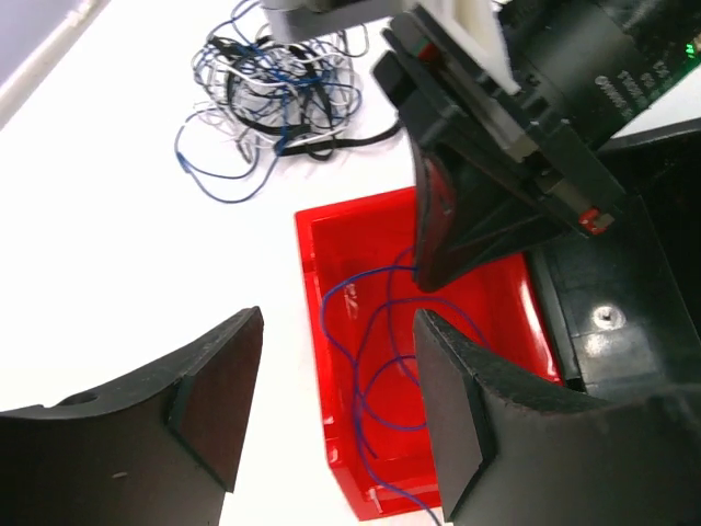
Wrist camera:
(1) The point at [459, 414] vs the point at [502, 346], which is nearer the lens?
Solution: The point at [459, 414].
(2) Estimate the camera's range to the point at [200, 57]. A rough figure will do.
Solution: ~40 cm.
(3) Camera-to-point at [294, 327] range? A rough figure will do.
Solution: ~31 cm.
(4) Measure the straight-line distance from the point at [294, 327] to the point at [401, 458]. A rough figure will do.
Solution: ~12 cm.
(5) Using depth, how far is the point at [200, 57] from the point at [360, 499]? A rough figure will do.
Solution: ~39 cm.
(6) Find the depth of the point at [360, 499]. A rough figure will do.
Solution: ~23 cm.
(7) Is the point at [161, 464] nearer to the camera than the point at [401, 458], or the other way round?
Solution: The point at [161, 464].
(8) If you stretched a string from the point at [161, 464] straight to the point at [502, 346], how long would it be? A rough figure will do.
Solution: ~24 cm.
